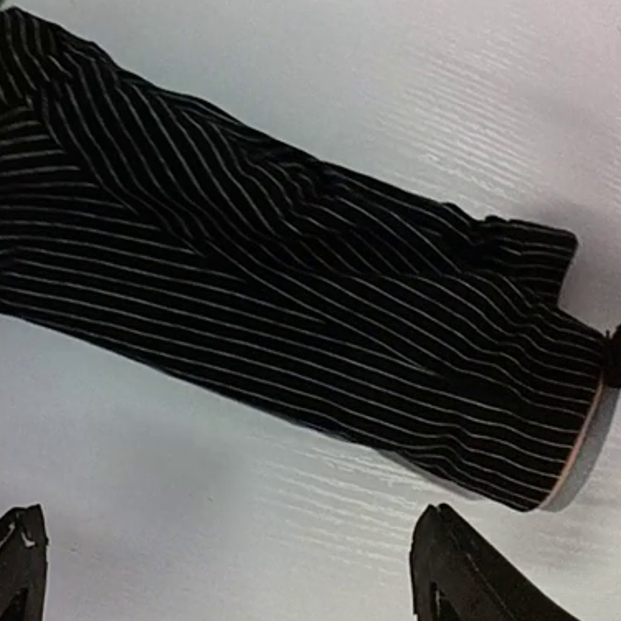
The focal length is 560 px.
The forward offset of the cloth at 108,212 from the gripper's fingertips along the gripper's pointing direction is 4.3 inches.
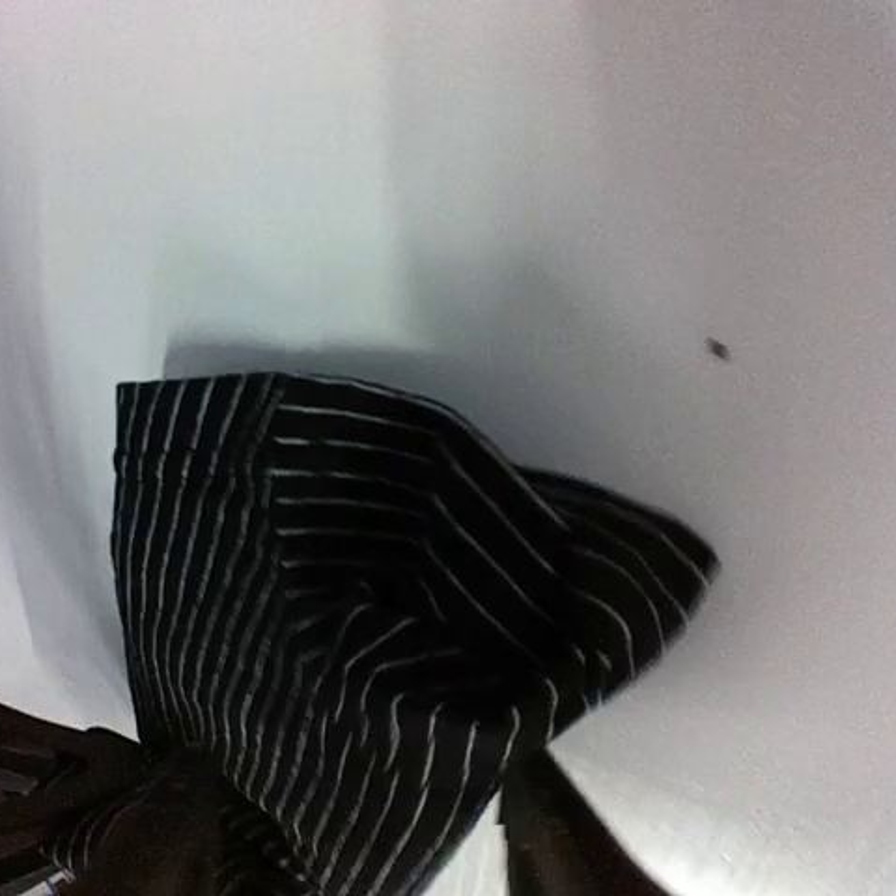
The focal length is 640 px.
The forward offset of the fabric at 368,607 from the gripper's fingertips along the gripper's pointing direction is 0.5 inches.
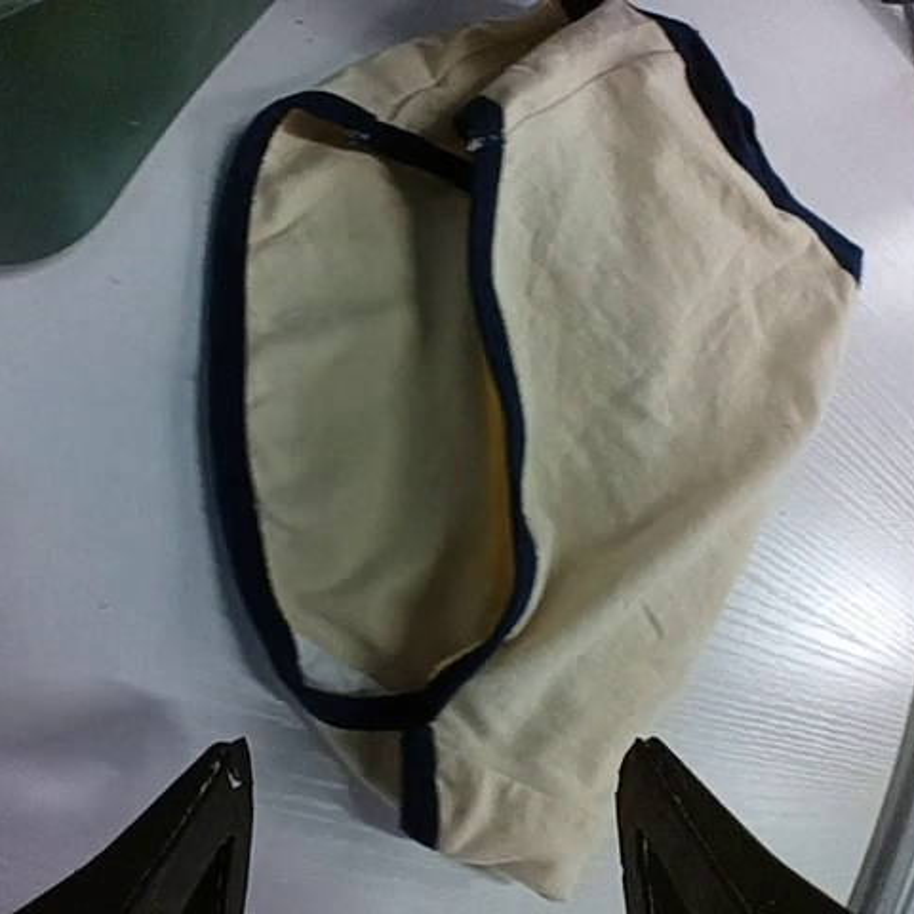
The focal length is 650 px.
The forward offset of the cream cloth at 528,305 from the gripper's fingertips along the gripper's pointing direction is 3.5 inches.
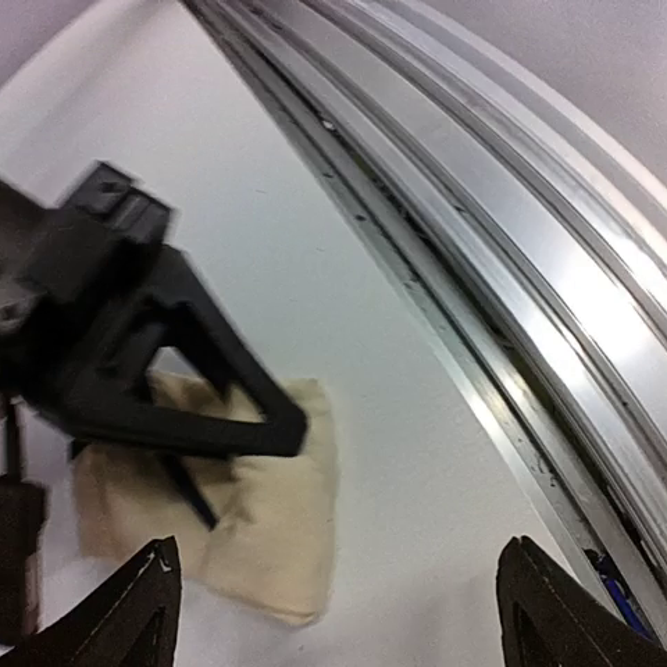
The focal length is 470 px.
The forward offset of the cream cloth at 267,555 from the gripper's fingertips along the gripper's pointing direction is 1.6 inches.
